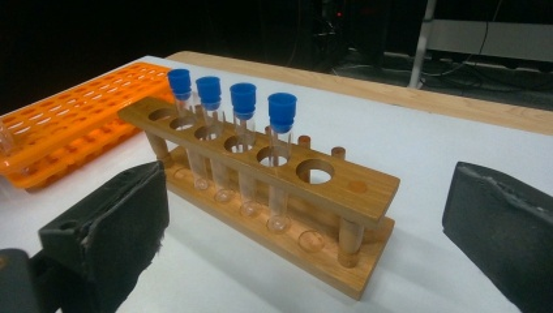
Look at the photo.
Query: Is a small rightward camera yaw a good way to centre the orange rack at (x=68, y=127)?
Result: no
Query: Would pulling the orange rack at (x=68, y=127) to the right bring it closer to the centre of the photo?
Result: yes
